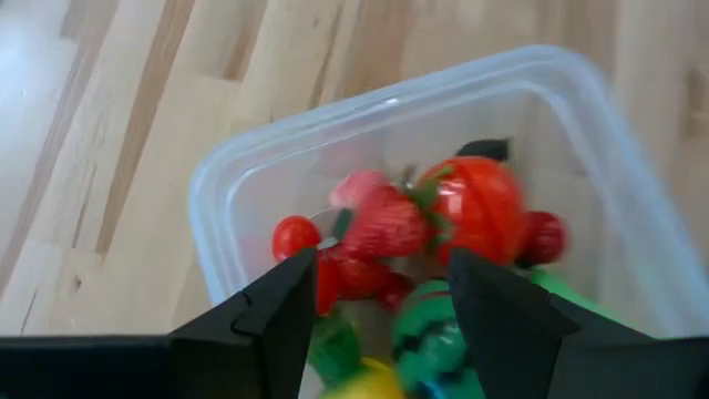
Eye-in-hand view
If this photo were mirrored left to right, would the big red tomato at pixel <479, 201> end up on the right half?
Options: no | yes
no

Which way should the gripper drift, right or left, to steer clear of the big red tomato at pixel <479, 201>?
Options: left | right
left

